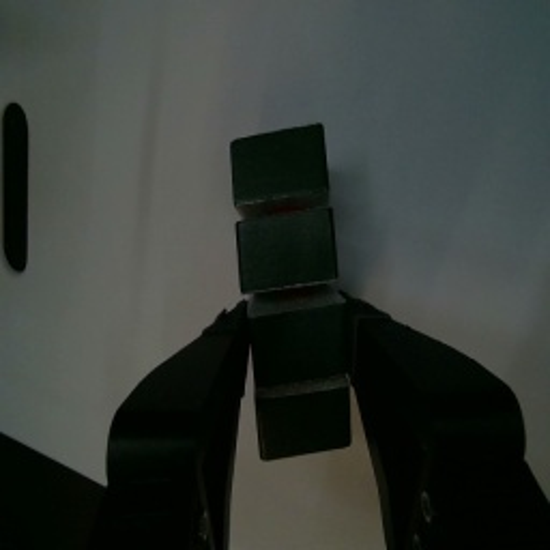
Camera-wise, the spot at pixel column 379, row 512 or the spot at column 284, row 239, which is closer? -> the spot at column 284, row 239
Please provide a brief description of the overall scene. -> Two black gripper fingers extend from the bottom of the view on either side of a row of four dark, block-like pieces. The pieces lie in a line against a plain, pale surface. A dark, narrow mark or opening is visible at the left.
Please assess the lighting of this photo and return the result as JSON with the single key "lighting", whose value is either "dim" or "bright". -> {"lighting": "dim"}
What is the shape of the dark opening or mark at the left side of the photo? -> An elongated, rounded slot shape
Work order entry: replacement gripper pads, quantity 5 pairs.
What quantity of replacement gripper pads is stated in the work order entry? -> The work order entry states a quantity of 5 pairs.
